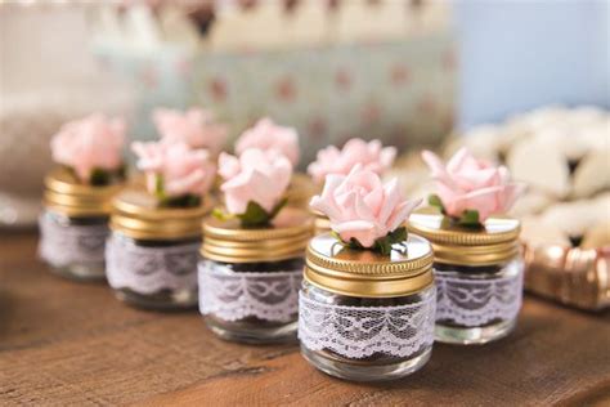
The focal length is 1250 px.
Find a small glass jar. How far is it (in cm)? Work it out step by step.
Pixel: (367, 309)
Opposite edges: (332, 375), (409, 235)
Span in the image = √((409 − 332)² + (375 − 235)²) = 160 px
Real span ≈ 5.7 cm
Depth = focal length × real span / span in the image = 1250 × 5.7 / 160 = 44.5 cm
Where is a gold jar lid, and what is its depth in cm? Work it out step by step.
Pixel: (369, 268)
Opposite edges: (305, 265), (431, 271)
Span in the image = √((431 − 305)² + (271 − 265)²) = 126 px
Real span ≈ 4.4 cm
Depth = focal length × real span / span in the image = 1250 × 4.4 / 126 = 43.7 cm
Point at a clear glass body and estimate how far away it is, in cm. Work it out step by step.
Pixel: (376, 359)
Opposite edges: (301, 344), (429, 356)
Span in the image = √((429 − 301)² + (356 − 344)²) = 129 px
Real span ≈ 4.6 cm
Depth = focal length × real span / span in the image = 1250 × 4.6 / 129 = 44.6 cm
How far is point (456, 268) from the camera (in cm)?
47.7
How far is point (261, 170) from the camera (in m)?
0.474
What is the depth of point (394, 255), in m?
0.446
